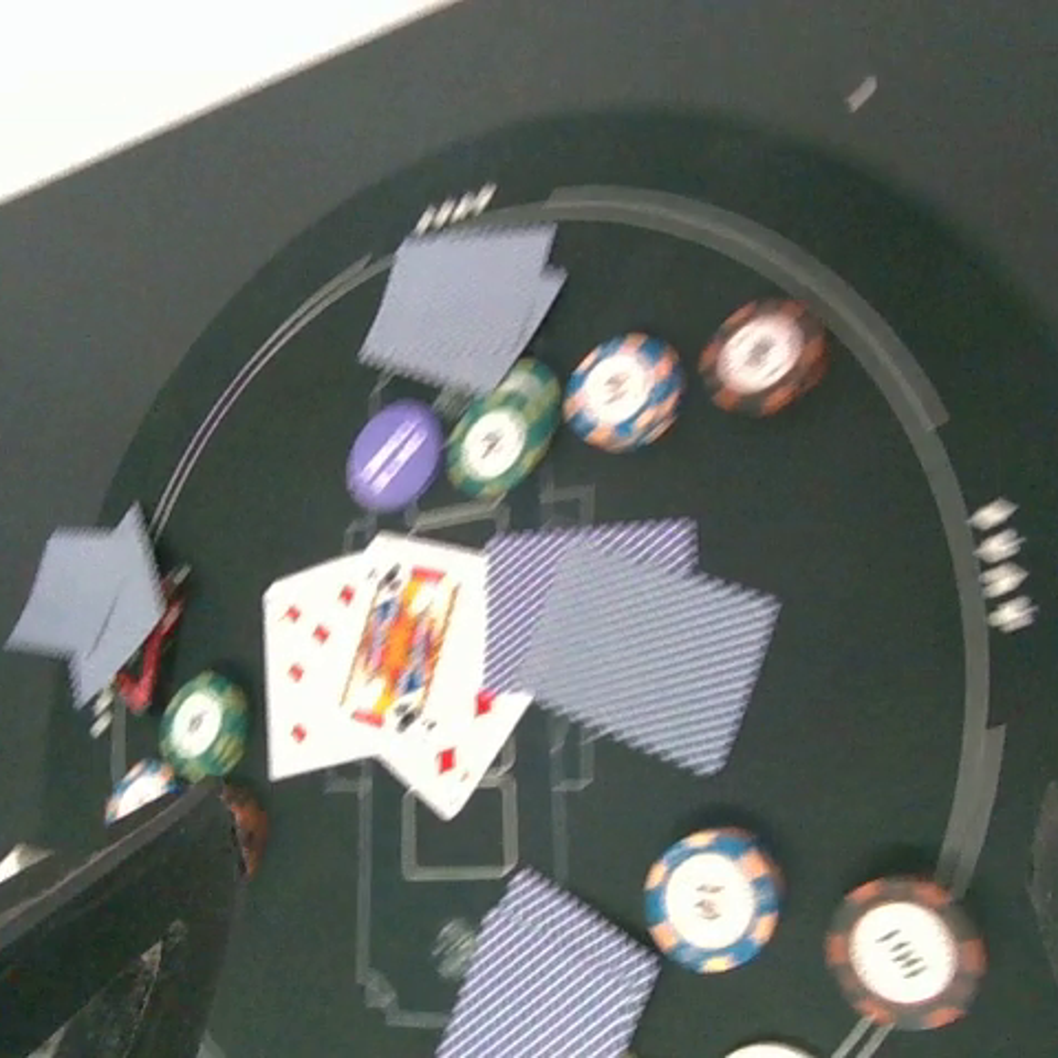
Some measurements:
Is the face-up cards at pixel (389, 662) or the face-down card at pixel (554, 970) the nearer one?
Answer: The face-down card.
How wide does the purple button at pixel (395, 452) measure?
Answer: 0.053 m.
What is the true 3D distance from the face-up cards at pixel (389, 662) to the face-down card at pixel (554, 970)?
Answer: 0.133 m.
How far apart are the purple button at pixel (395, 452) and the round mat at pixel (840, 554) in real space, point to point?
Answer: 0.196 m.
